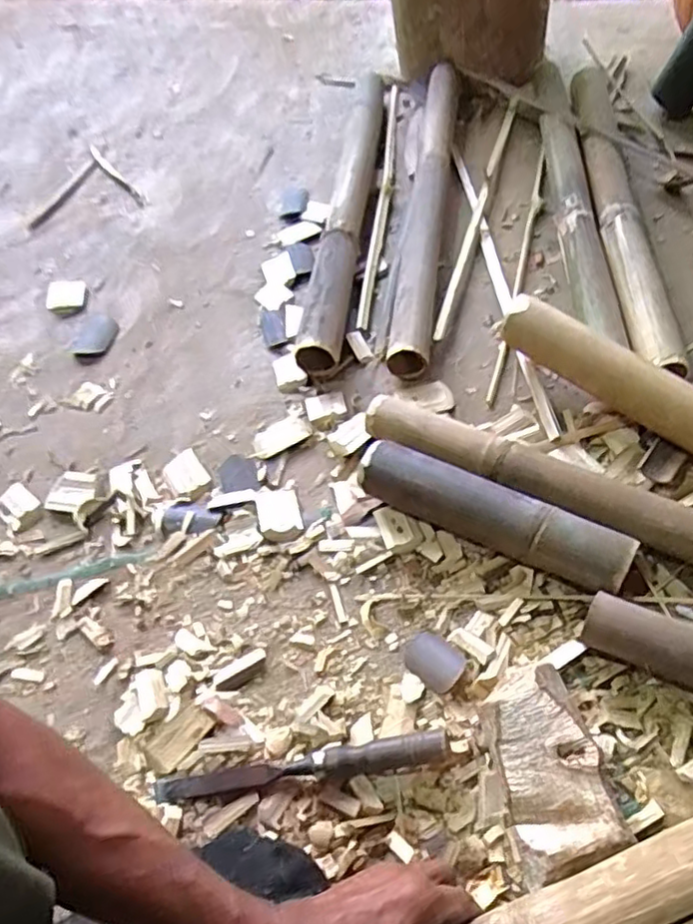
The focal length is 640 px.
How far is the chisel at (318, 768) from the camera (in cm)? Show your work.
Opposite edges: (153, 794), (450, 745)
True span ~ 24.2 cm
Span in pixels = sqrt((450 - 153)**2 + (794 - 745)**2) = 301 px
Distance = focal length * true span / span in pixels = 640 * 24.2 / 301 = 51.5 cm
